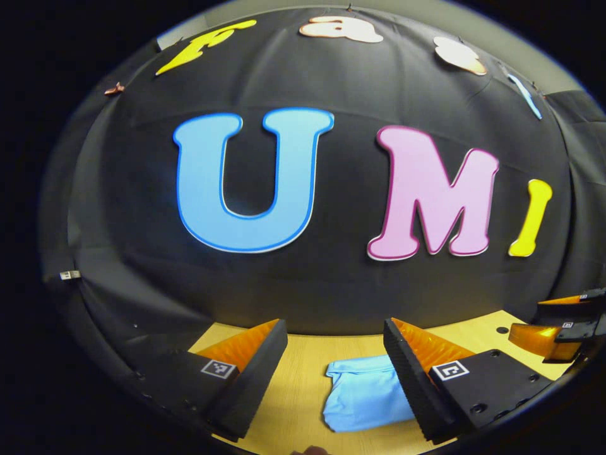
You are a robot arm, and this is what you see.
Tell me the distance from the camera to the point at x=293, y=337. A rough figure will do.
Answer:
20 inches
Taking the point at x=421, y=144 as the closer one, how much farther is the point at x=211, y=265? A rough figure will do.
Answer:
3 inches
If you measured from the camera, would the point at x=240, y=97 or the point at x=410, y=279 be closer?
Answer:
The point at x=240, y=97
Report the depth value at the point at x=307, y=277. A rough figure will do.
Answer:
16 inches
